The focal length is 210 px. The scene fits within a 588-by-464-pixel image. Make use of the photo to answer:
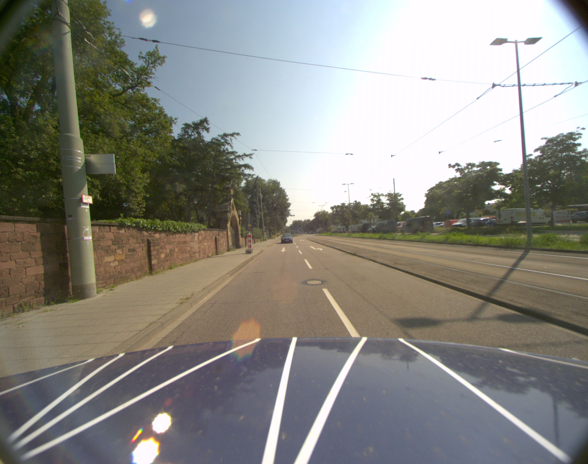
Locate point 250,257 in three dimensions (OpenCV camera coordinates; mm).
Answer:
(-3008, 1530, 13842)

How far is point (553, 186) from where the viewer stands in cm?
2236

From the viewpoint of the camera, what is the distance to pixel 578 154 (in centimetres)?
1979

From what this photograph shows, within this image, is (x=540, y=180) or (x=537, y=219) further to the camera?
(x=537, y=219)

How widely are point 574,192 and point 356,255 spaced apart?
2879 cm

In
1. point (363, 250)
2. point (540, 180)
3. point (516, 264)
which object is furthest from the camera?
point (540, 180)

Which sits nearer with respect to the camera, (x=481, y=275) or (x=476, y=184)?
(x=481, y=275)

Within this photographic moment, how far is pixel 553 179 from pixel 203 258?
3404cm

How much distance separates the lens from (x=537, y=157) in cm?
2272

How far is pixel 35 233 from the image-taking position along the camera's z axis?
14.8ft

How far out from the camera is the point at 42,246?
4593 mm

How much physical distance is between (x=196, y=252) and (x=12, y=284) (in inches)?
317

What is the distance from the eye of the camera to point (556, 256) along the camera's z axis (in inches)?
311

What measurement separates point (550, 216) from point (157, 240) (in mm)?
36351

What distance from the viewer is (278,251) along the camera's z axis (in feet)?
57.6

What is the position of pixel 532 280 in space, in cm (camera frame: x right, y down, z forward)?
(625, 121, 545)

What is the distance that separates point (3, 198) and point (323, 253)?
15785 mm

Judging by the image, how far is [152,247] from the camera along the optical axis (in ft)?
26.6

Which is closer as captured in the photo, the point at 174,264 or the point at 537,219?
the point at 174,264

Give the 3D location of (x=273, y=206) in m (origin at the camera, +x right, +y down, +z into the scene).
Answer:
(-6.46, -8.12, 61.60)

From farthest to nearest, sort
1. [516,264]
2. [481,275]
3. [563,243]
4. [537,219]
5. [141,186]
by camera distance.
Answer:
1. [537,219]
2. [141,186]
3. [563,243]
4. [516,264]
5. [481,275]

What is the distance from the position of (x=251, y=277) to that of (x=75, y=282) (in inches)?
182

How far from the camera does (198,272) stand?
8.99 meters
